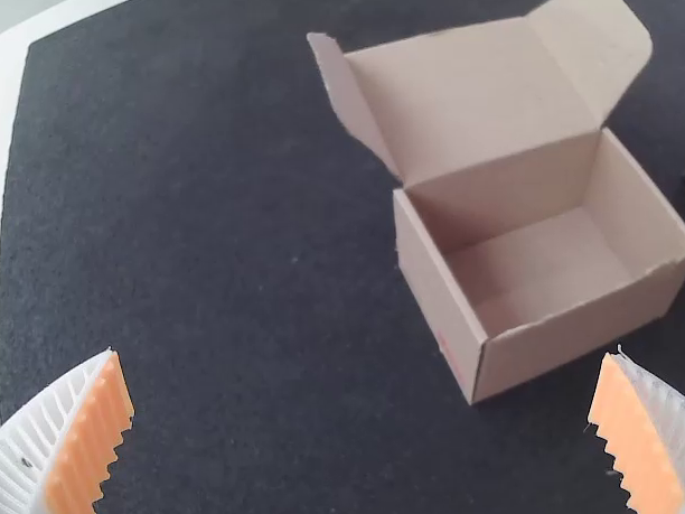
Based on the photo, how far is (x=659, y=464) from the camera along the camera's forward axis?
3.43 inches

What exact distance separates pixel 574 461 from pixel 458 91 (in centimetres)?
27.3

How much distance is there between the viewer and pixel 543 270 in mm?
452

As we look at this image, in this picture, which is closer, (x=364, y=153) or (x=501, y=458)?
(x=501, y=458)

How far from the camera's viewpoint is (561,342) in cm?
36.9

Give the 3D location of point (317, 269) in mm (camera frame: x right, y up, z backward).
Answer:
(-19, -9, -477)

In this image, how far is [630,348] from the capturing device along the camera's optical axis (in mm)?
403

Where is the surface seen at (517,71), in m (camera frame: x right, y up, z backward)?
(0.133, 0.143, -0.438)

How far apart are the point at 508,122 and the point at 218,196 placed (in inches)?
10.24

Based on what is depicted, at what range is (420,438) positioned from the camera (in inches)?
15.18

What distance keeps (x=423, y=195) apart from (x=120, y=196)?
0.997 feet

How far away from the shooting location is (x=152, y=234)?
1.700 ft

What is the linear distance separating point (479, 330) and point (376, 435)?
0.361 feet

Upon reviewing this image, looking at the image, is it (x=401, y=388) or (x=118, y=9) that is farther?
(x=118, y=9)

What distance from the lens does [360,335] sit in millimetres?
438

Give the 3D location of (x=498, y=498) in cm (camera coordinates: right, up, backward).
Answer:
(9.8, -15.3, -35.3)

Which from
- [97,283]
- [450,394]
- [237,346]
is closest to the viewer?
[450,394]

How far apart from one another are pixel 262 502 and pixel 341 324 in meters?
0.143

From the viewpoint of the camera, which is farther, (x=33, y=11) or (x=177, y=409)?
(x=33, y=11)

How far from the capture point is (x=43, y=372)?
44.4 cm

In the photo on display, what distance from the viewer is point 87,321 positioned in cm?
46.9

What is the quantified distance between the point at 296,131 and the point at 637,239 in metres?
0.327

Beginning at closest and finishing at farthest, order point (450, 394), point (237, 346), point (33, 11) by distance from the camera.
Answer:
point (450, 394) → point (237, 346) → point (33, 11)
